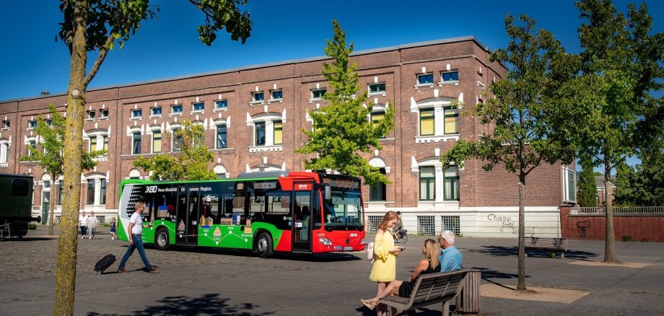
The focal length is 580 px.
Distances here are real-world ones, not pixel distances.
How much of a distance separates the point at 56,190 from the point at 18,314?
44.9 m

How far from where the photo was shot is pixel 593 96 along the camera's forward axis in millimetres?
13008

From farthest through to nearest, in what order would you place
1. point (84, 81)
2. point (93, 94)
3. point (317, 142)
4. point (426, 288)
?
point (93, 94) → point (317, 142) → point (426, 288) → point (84, 81)

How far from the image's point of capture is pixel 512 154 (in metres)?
13.9

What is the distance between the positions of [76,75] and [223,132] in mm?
38401

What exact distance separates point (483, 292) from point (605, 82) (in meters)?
7.84

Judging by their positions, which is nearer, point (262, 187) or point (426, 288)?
point (426, 288)

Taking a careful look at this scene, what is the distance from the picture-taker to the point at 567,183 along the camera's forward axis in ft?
115

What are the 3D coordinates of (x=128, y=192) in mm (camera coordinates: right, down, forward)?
(-9393, 1579, 26922)

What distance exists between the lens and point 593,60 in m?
19.4

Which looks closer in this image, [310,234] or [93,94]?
[310,234]

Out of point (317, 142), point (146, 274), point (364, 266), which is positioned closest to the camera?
point (146, 274)

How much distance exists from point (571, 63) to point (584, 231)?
21.2 meters

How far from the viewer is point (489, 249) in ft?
85.0

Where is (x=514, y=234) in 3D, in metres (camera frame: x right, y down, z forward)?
(10.46, 4.37, 33.53)

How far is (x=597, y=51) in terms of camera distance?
19.6 meters

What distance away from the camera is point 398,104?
36.7 metres

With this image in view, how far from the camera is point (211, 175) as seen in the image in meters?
37.5

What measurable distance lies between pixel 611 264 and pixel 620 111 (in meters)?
4.91

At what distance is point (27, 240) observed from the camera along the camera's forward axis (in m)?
29.0

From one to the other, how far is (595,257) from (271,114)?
24.9m

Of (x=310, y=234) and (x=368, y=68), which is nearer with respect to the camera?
(x=310, y=234)

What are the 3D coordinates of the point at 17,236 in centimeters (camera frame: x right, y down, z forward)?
(-1611, 401, 2995)
